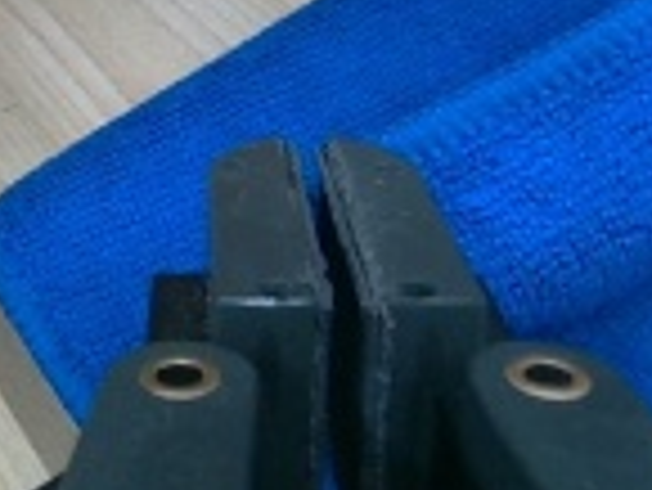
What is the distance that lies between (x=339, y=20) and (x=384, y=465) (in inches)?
5.11

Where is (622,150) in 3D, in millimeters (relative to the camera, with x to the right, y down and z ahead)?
(39, -13, 133)

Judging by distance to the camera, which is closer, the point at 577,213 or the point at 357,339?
the point at 357,339

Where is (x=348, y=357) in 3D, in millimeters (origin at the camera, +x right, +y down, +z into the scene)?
(2, 9, 84)

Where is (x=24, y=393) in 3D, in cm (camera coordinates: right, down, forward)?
(-5.0, 2.5, 16.1)

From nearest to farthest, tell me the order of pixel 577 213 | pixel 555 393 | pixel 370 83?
1. pixel 555 393
2. pixel 577 213
3. pixel 370 83

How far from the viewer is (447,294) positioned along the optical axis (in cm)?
7.9

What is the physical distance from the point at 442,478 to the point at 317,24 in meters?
0.130

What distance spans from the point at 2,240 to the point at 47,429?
33 millimetres

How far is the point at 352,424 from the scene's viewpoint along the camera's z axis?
8.2cm

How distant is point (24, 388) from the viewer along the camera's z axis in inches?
6.35

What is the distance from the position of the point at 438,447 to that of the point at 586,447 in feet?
0.055

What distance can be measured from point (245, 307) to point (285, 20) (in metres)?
0.127

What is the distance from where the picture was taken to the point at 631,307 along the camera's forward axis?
16.8 centimetres

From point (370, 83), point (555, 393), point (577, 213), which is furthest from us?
point (370, 83)

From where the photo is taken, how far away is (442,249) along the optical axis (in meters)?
0.085

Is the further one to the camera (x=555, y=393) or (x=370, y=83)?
(x=370, y=83)

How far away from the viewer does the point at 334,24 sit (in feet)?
0.634

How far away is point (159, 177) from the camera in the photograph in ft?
0.572

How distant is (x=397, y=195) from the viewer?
0.095m

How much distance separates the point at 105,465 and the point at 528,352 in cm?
3.2

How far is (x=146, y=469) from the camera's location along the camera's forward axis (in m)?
0.061
